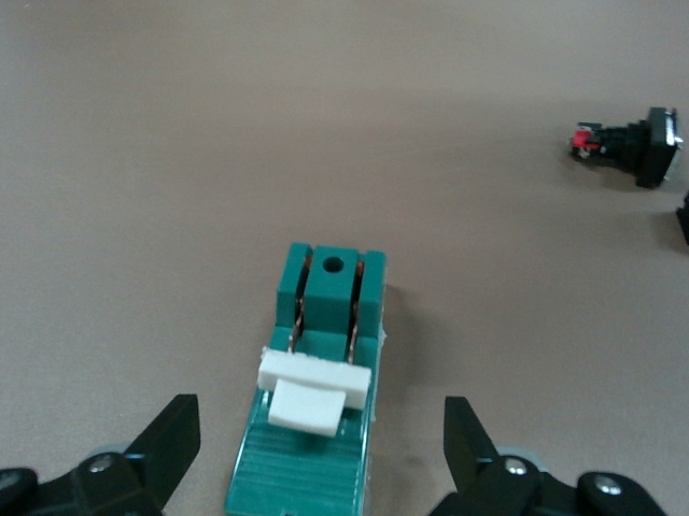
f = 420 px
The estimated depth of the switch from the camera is 16.0 centimetres.
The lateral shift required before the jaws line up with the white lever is 0.2 centimetres to the left.
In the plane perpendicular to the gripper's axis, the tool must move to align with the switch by 0.1 centimetres to the right and 4.7 centimetres up.
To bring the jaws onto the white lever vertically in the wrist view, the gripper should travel 2.3 centimetres up.
